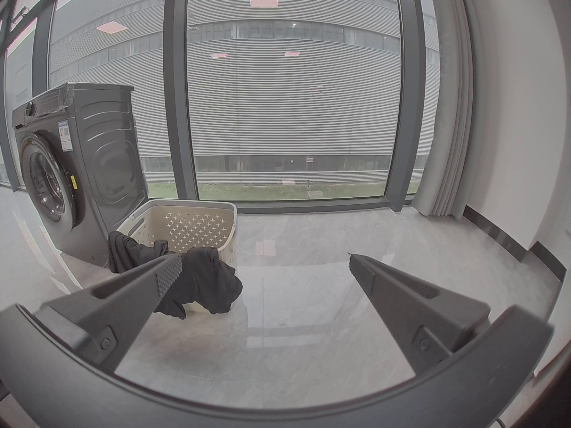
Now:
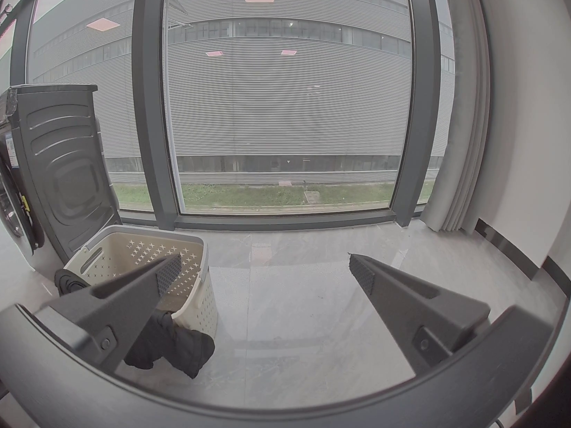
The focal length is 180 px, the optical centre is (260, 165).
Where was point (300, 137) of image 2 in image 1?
[304, 132]
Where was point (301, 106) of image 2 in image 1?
[304, 106]
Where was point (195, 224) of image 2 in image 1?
hidden
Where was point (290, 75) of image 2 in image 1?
[295, 80]
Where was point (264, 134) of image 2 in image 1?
[273, 130]
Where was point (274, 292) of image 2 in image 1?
[284, 259]
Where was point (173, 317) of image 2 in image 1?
[218, 251]
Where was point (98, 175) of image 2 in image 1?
[134, 163]
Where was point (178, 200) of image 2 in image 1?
[197, 188]
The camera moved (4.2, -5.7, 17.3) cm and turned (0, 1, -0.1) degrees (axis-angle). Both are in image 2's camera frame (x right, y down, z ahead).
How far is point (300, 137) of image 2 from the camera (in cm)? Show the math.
In image 1: (304, 132)
Lens distortion: small
Without the rotation = (304, 132) rotated by (0, -1, 0.1) degrees = (301, 132)
Shift in y = 132 - 137 = -5 px, too small to triangulate
Estimated depth ~ 92.0 cm
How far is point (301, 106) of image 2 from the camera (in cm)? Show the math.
In image 1: (304, 106)
Lens distortion: small
Without the rotation = (304, 106) rotated by (0, -1, 0.1) degrees = (301, 106)
Shift in x = 301 - 301 = 0 px, too small to triangulate
Estimated depth ~ 86.9 cm
